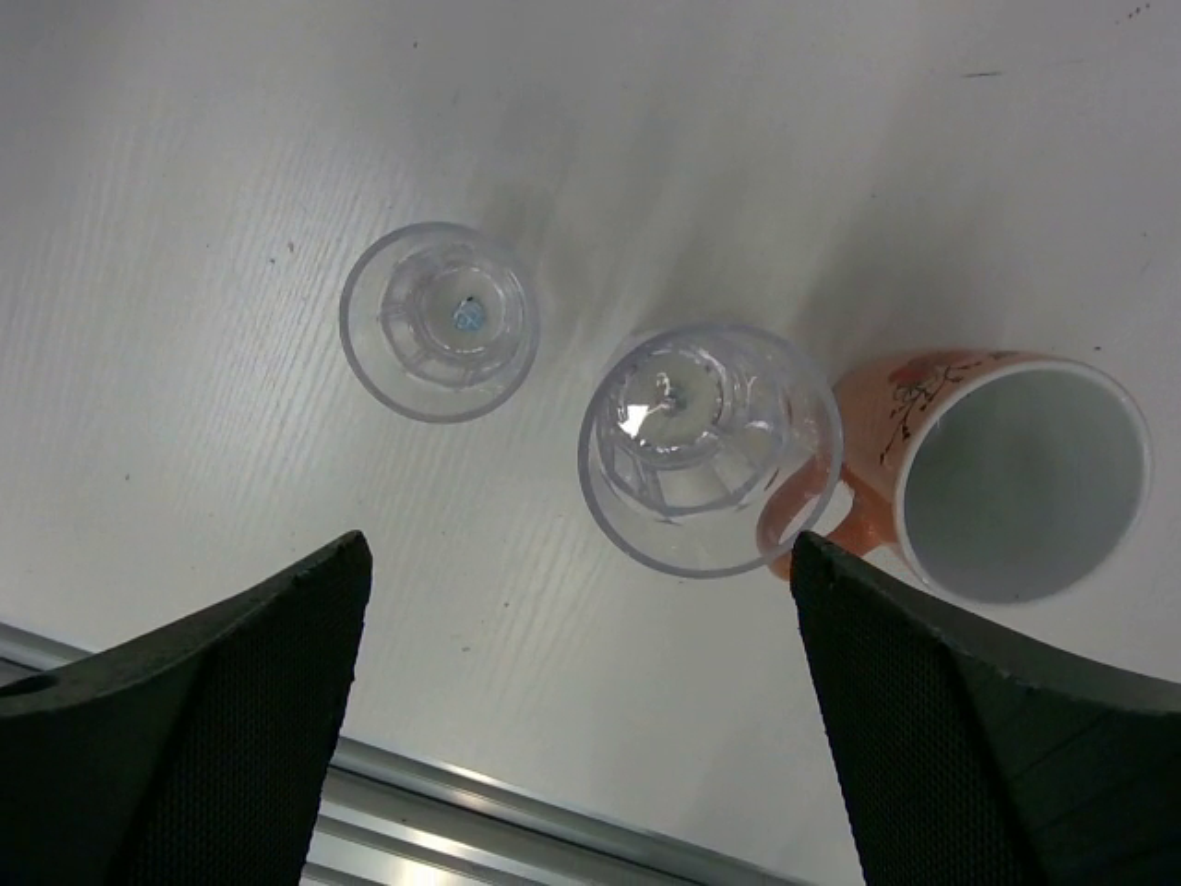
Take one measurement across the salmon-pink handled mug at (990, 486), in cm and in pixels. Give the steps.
True span ~ 7.9 cm
Opposite edges: (985, 598), (997, 351)
Span in pixels = sqrt((997 - 985)**2 + (598 - 351)**2) = 247 px
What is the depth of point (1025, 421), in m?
0.262
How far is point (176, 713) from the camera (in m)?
0.079
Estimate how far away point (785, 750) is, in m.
0.360
